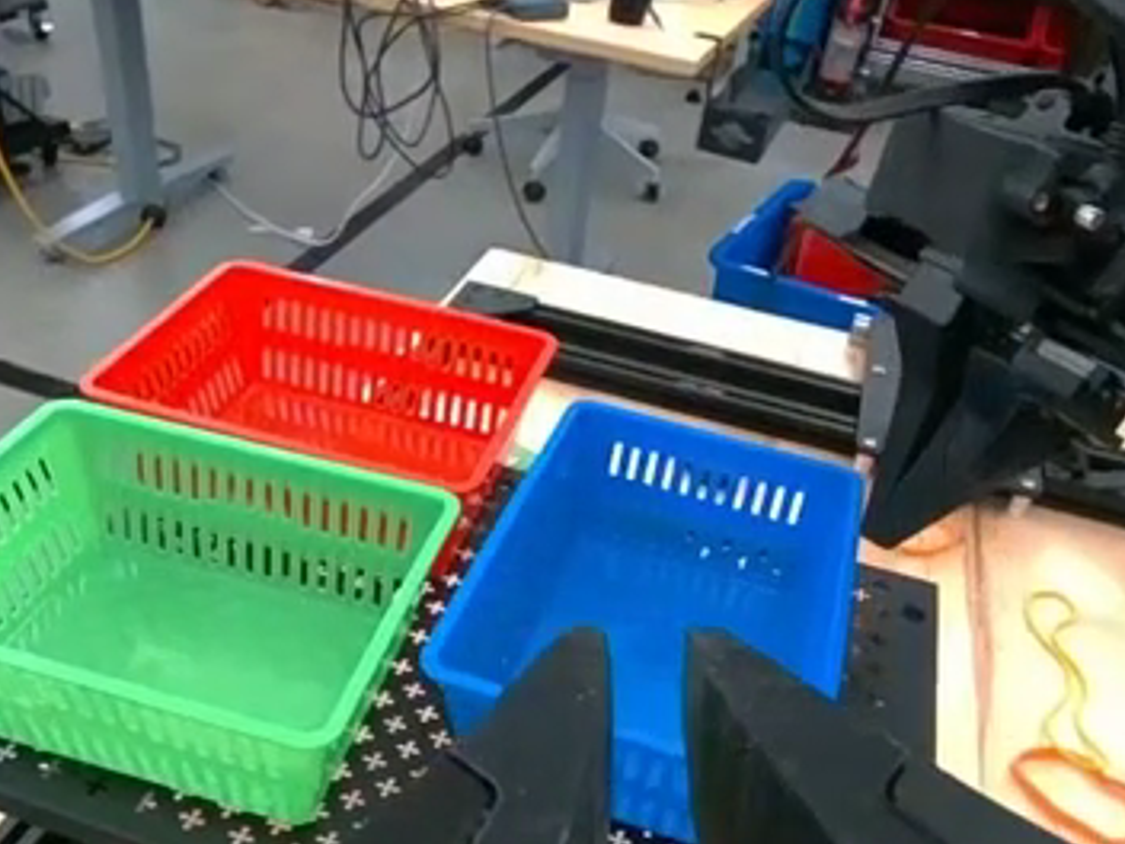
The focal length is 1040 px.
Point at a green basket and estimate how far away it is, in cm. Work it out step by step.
Location: (148, 602)
Edge pixels: (74, 759), (178, 423)
Apparent size = √((178 - 74)² + (759 - 423)²) = 352 px
Real size ≈ 11.6 cm
Depth = focal length × real size / apparent size = 1040 × 11.6 / 352 = 34.3 cm
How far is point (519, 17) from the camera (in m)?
1.776
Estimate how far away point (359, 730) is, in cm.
33.5
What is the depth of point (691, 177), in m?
3.322
